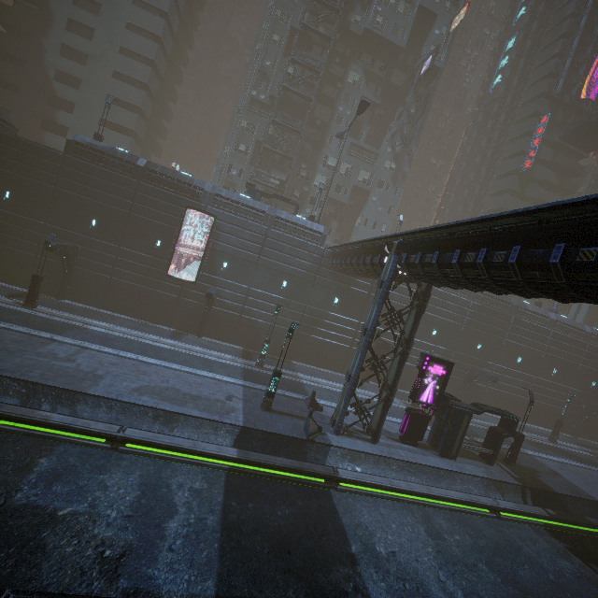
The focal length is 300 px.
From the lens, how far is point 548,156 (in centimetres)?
4653

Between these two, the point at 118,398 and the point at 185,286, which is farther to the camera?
the point at 185,286

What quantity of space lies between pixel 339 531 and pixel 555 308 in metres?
40.5

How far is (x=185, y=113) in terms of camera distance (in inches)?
2581

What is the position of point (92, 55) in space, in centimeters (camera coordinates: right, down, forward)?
(-2529, -2974, 3653)

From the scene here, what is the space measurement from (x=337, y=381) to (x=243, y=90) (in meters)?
42.0

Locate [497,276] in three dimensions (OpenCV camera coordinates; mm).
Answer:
(7071, -815, 10648)

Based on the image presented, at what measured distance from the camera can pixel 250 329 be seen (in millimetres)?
29781

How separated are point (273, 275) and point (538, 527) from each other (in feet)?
84.0

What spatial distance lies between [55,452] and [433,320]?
32664 mm

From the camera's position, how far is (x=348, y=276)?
31.0 m

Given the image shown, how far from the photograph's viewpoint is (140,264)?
88.8ft

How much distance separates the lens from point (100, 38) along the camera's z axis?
36312 mm

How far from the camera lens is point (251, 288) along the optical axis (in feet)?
95.7

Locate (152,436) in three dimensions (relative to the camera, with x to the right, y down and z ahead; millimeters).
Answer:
(-6316, 5953, 12914)

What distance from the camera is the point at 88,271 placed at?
86.5ft

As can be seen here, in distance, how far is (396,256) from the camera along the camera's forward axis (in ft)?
56.3

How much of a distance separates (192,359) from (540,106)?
198ft

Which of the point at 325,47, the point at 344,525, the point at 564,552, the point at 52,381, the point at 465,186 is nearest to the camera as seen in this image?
the point at 344,525

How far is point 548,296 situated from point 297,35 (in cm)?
4426

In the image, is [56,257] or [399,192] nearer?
[56,257]

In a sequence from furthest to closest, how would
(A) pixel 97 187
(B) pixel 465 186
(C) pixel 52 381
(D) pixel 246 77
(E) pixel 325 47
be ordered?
(B) pixel 465 186 → (D) pixel 246 77 → (E) pixel 325 47 → (A) pixel 97 187 → (C) pixel 52 381

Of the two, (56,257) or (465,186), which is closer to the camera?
(56,257)
